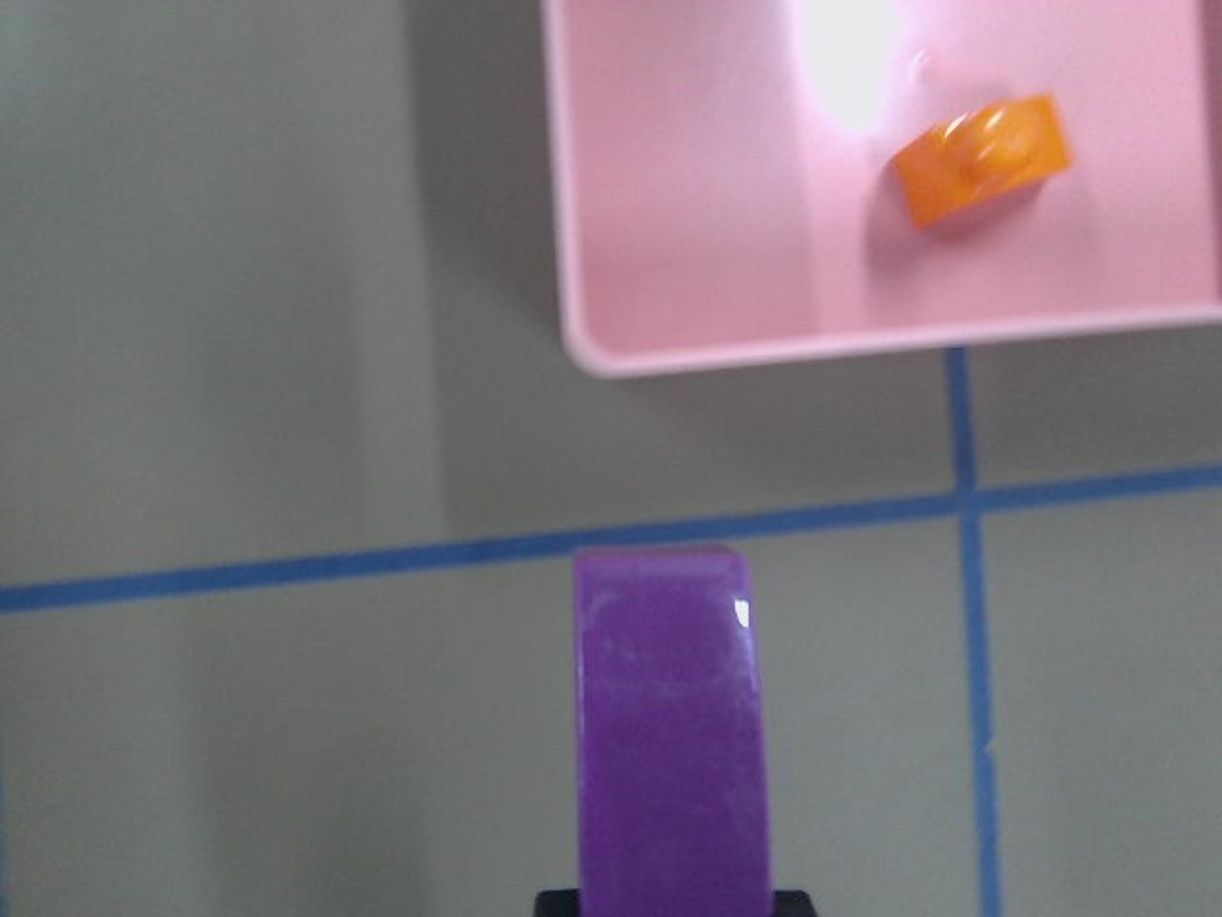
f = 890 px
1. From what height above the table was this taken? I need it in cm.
36.8 centimetres
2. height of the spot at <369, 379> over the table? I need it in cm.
0.0 centimetres
